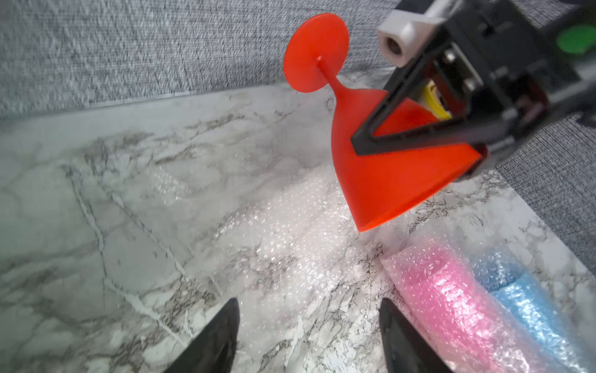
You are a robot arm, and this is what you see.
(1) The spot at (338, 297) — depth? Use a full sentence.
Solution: The distance from the camera to the spot at (338, 297) is 27.6cm.
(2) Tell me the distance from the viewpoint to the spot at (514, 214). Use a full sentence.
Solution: From where the picture was taken, the spot at (514, 214) is about 46.0cm away.
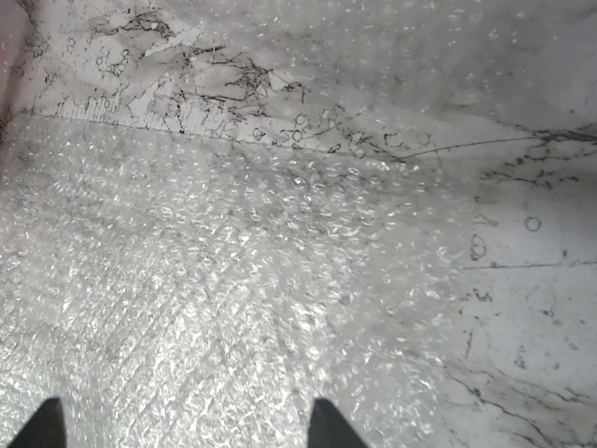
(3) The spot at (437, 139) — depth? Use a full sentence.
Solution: The distance from the camera to the spot at (437, 139) is 23.1cm.
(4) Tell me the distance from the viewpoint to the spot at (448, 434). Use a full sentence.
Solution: From where the picture was taken, the spot at (448, 434) is about 23.0cm away.
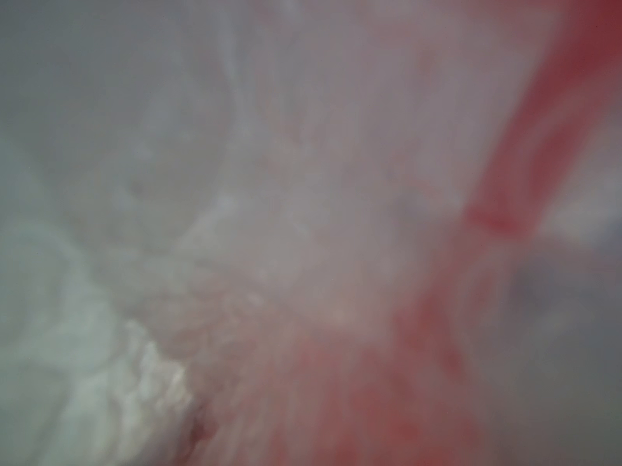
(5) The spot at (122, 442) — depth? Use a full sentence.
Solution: The distance from the camera to the spot at (122, 442) is 11.7cm.
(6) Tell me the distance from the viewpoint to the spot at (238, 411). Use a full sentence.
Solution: From where the picture was taken, the spot at (238, 411) is about 11.3cm away.
